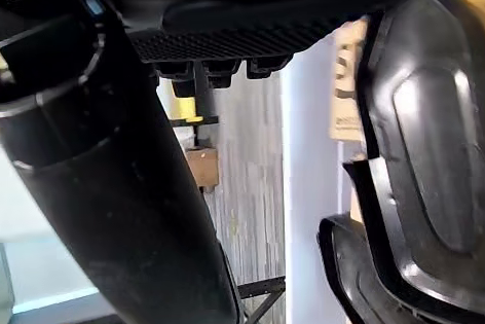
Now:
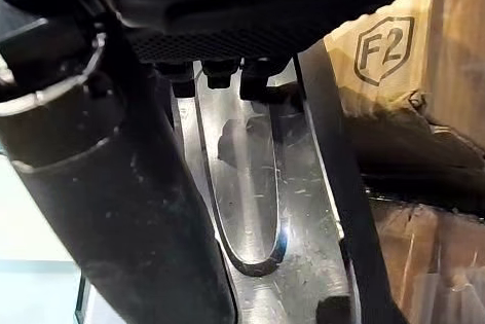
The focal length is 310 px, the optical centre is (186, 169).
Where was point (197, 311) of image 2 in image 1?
on the gripper
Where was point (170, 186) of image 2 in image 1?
on the gripper
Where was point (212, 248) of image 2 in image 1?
on the gripper
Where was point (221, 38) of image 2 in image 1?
on the gripper
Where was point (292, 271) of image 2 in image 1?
out of view
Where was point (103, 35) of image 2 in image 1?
on the gripper
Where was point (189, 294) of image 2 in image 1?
on the gripper
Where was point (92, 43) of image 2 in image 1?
on the gripper
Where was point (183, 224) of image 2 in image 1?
on the gripper
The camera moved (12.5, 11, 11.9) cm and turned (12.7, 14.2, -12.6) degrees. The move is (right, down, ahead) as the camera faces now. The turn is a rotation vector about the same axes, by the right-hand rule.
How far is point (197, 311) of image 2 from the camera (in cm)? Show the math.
Same point in image 1: it moves with the camera, so can't triangulate
Depth ≈ 8.2 cm
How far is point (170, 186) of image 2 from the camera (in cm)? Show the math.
Same point in image 1: it moves with the camera, so can't triangulate
Depth ≈ 6.4 cm
